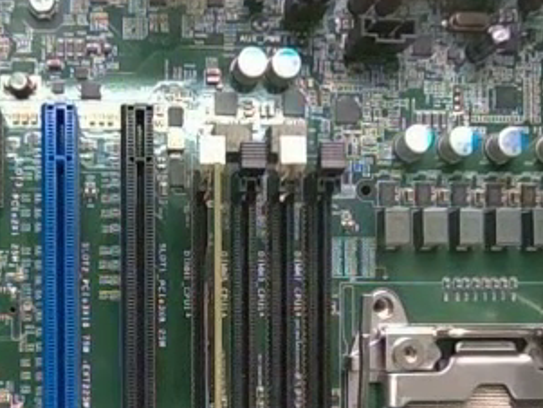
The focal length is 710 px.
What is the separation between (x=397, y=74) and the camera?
212 millimetres

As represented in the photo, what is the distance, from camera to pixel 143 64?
19.9cm

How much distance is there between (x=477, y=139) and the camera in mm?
213

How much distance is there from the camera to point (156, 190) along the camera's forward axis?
194mm

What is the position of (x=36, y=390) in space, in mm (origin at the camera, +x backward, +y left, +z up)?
(-181, 63, -50)

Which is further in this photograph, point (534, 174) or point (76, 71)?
point (534, 174)

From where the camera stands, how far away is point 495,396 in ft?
0.661

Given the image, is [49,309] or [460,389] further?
[460,389]

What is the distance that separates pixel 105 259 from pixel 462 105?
0.360ft

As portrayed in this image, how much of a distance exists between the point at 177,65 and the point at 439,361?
10.9 cm

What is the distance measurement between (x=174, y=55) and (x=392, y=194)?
0.236 ft

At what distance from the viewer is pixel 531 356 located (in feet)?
0.674

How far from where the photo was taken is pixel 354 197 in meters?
0.205

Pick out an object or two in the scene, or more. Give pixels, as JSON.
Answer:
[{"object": "ram", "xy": [220, 333]}]

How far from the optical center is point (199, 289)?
193 mm

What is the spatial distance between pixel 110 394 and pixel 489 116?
13.3 cm

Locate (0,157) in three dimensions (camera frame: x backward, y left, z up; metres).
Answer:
(-0.185, 0.072, 0.012)
